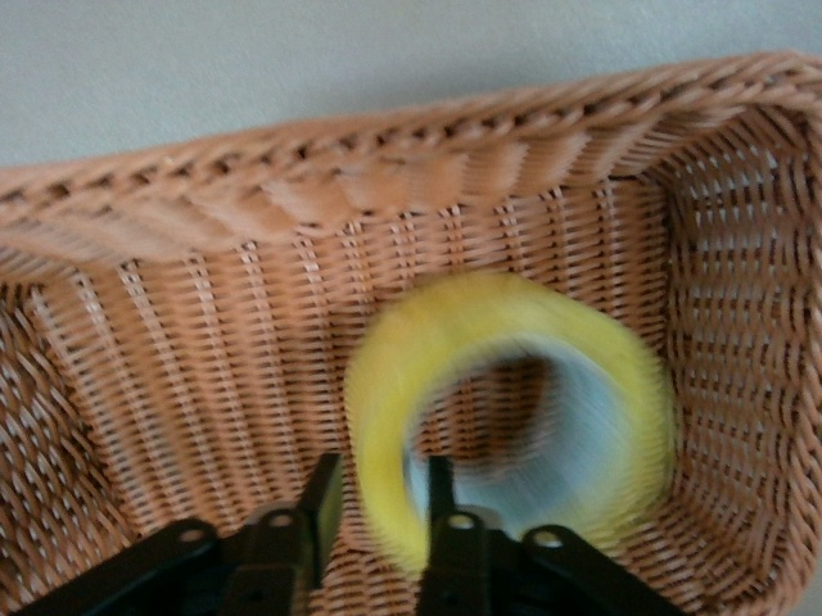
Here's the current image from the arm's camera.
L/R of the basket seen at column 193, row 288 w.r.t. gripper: left
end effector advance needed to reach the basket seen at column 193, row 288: 6 centimetres
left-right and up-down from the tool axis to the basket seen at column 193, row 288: left: 9 centimetres; up: 7 centimetres
